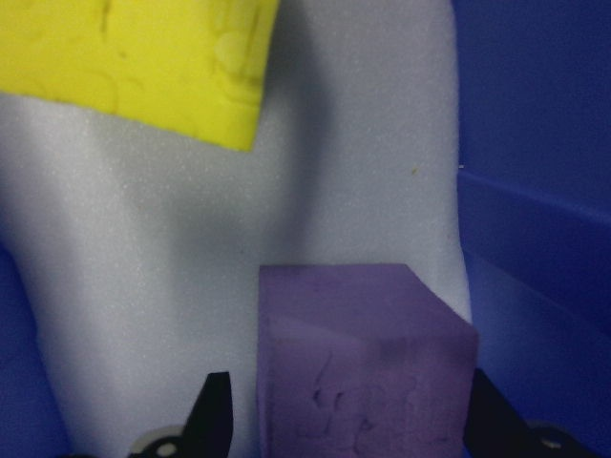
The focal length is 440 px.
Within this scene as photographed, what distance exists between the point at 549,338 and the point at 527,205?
0.04m

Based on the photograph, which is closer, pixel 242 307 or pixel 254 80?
pixel 254 80

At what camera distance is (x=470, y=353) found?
0.12m

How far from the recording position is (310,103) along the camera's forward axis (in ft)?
0.53

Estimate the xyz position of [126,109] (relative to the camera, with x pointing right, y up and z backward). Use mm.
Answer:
(-39, 26, -95)

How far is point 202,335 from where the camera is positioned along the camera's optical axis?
175 millimetres

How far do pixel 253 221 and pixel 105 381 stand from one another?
86 millimetres

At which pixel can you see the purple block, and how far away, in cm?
[362,358], 11.9 cm

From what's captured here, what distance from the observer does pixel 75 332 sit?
0.549 ft

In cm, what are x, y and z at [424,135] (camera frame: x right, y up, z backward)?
(4.4, 3.6, -16.9)

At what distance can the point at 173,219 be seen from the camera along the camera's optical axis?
0.16 m

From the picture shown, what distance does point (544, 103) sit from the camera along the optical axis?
12.3 cm

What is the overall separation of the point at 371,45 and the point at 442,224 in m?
0.07

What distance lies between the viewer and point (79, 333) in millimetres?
168

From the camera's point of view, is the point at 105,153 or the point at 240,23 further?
the point at 105,153

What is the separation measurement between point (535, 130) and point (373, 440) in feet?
0.33

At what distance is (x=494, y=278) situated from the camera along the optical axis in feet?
0.54

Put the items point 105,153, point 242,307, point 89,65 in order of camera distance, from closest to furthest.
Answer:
point 89,65
point 105,153
point 242,307
